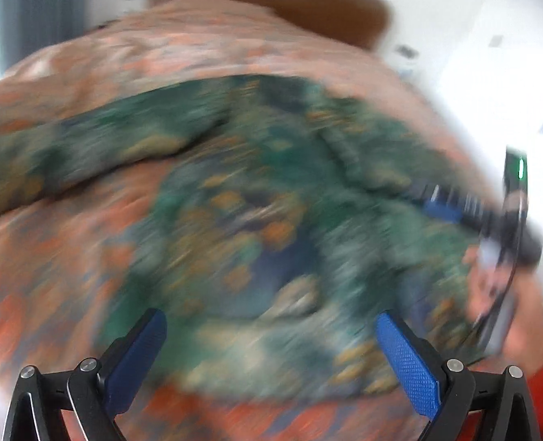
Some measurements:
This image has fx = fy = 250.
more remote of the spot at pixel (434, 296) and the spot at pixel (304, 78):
The spot at pixel (304, 78).
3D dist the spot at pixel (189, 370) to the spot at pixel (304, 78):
58.0cm.
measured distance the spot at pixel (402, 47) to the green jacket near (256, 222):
216.3cm.
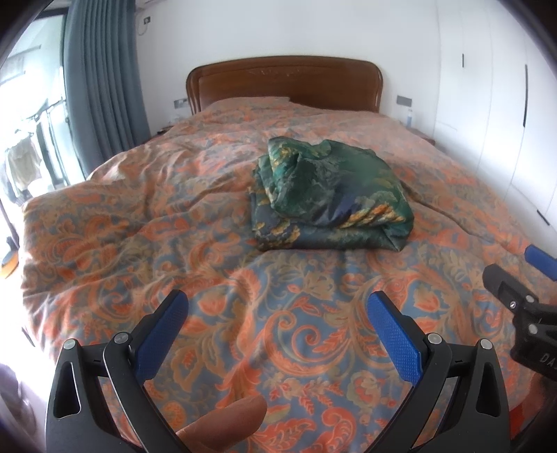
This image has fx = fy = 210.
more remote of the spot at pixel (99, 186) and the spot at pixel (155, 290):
The spot at pixel (99, 186).
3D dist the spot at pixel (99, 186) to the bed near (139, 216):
17.3cm.
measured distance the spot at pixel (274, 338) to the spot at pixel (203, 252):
19.0cm.
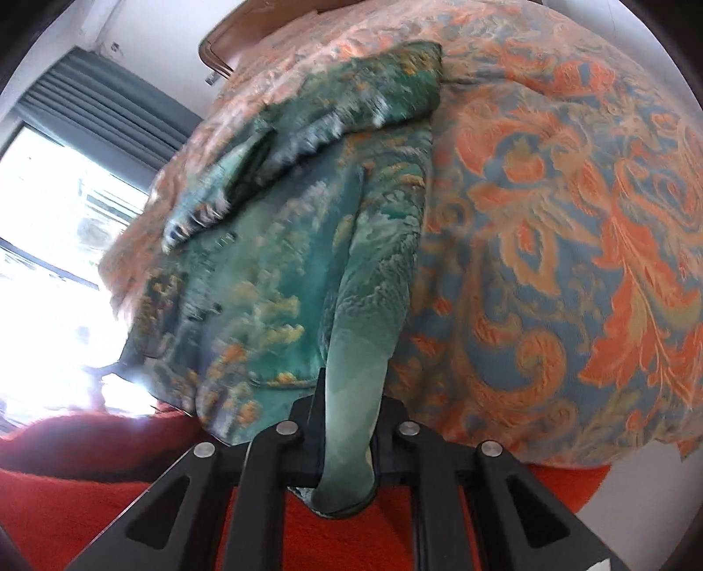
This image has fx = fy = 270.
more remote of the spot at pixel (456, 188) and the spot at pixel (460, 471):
The spot at pixel (456, 188).
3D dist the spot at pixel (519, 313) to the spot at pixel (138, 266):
82.8cm.
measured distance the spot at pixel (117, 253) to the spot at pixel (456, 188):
93.6cm.
